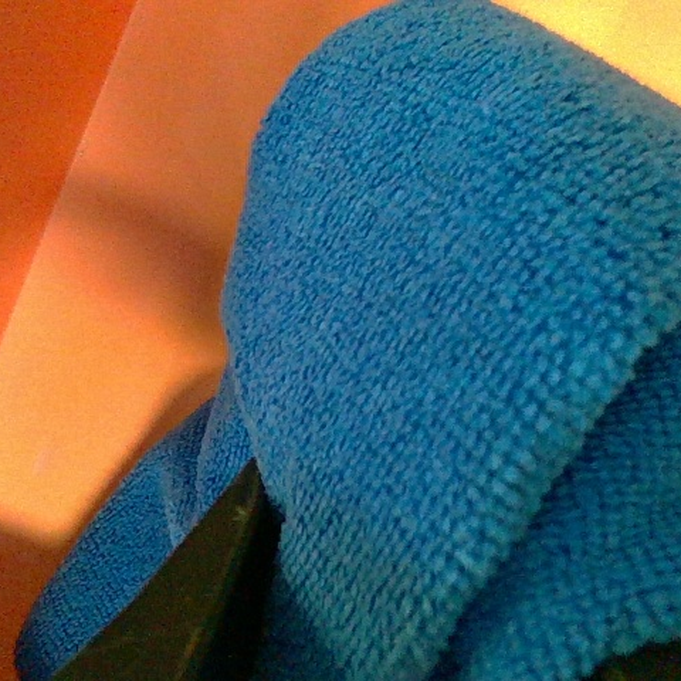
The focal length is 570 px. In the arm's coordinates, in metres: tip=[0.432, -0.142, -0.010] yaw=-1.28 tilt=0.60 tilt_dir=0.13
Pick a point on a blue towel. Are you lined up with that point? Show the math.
Blue towel: at (460, 325)
Going straight down, the gripper lands at: (348, 474)
Offset right in the image ≈ 0.005 m
Offset up in the image ≈ 0.023 m
Image right, in the arm's axes = (cos(yaw), sin(yaw)) = (cos(-1.28), sin(-1.28)) = (0.287, -0.958)
Image up, in the arm's axes = (-sin(yaw), cos(yaw)) = (0.958, 0.287)
Move = offset right · image right + offset up · image up = 0.005 · (0.287, -0.958) + 0.023 · (0.958, 0.287) = (0.023, 0.002) m
New position = tip + move = (0.432, -0.142) + (0.023, 0.002) = (0.455, -0.140) m
Length of the move = √(0.023² + 0.002²) = 0.023 m
Lined up (within 0.02 m)? 0.023 ≥ 0.02, so no
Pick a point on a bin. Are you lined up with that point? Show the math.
Bin: at (21, 283)
Going straight down, the gripper lands at: (348, 474)
Offset right in the image ≈ -0.088 m
Offset up in the image ≈ 0.045 m
Image right, in the arm's axes = (cos(yaw), sin(yaw)) = (cos(-1.28), sin(-1.28)) = (0.287, -0.958)
Image up, in the arm's axes = (-sin(yaw), cos(yaw)) = (0.958, 0.287)
Move = offset right · image right + offset up · image up = -0.088 · (0.287, -0.958) + 0.045 · (0.958, 0.287) = (0.018, 0.097) m
New position = tip + move = (0.432, -0.142) + (0.018, 0.097) = (0.450, -0.045) m
Length of the move = √(0.018² + 0.097²) = 0.099 m
Lined up (within 0.02 m)? 0.099 ≥ 0.02, so no
